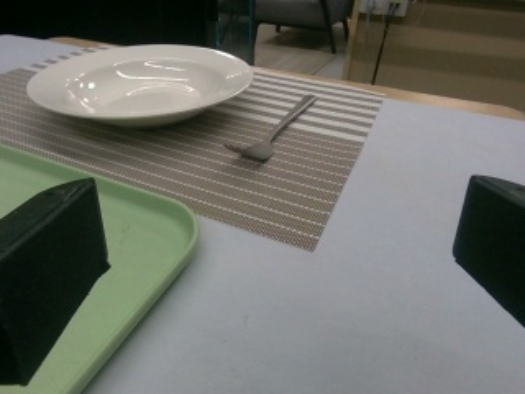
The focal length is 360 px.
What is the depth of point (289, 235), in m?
0.221
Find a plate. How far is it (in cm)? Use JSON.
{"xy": [141, 86], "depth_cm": 40.2}
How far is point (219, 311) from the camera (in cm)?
17.7
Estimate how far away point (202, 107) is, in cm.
29.2
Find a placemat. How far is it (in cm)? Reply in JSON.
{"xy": [273, 197], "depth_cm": 25.3}
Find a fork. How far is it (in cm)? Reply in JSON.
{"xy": [260, 151], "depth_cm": 29.9}
